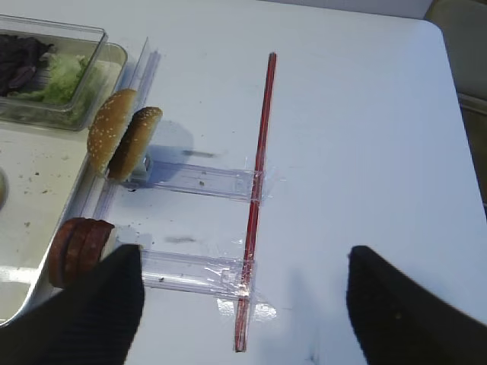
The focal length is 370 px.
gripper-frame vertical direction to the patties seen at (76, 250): down
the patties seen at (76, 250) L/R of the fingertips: left
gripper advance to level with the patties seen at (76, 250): 0.177 metres
